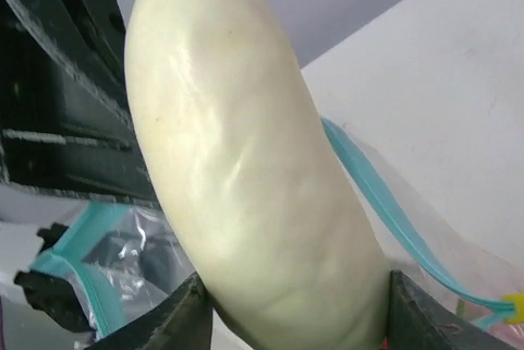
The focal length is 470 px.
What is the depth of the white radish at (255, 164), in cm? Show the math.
True size: about 4.5 cm
Edge pixels: (161, 207), (325, 133)
Size in the image = sqrt((325 - 161)^2 + (207 - 133)^2) = 180 px
Depth = focal length * true size / size in the image = 470 * 4.5 / 180 = 11.8 cm
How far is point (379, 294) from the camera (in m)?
0.129
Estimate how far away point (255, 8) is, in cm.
11.0
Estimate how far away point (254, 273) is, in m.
0.113
